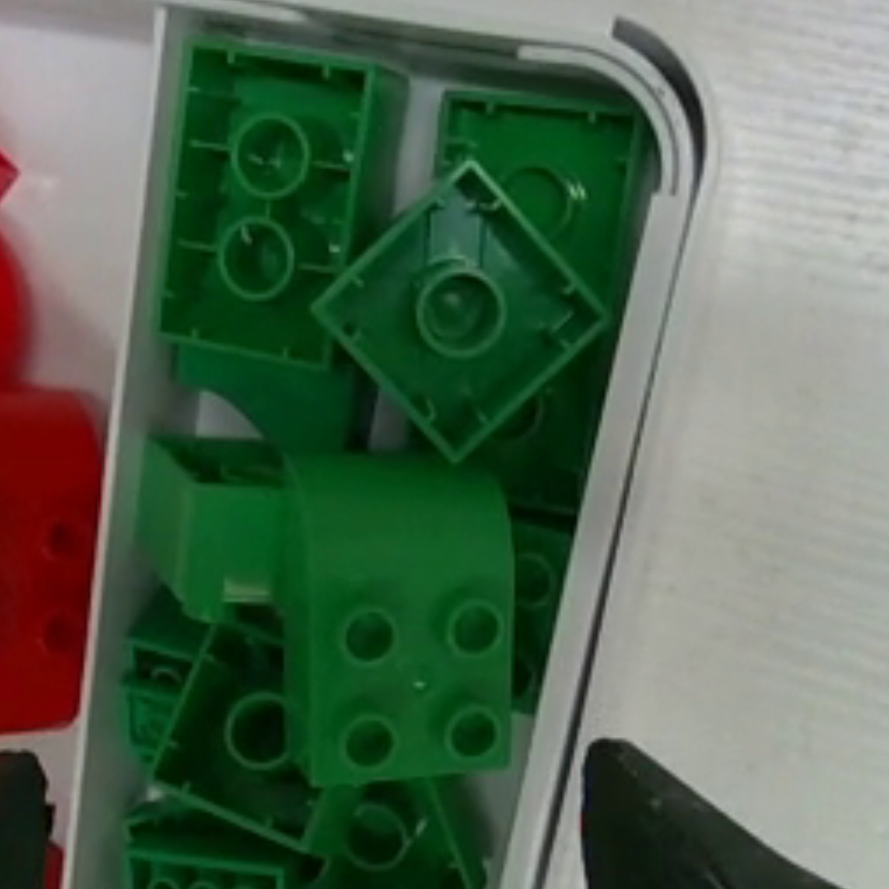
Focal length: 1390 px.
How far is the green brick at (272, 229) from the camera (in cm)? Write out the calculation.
True span ~ 4.7 cm
Endpoints: (255, 355), (297, 53)
Span in the image = sqrt((297 - 255)**2 + (355 - 53)**2) = 305 px
Distance from the camera = focal length * true span / span in the image = 1390 * 4.7 / 305 = 21.4 cm
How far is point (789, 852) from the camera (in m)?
0.249
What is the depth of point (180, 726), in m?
0.234
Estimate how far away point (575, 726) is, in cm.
21.1
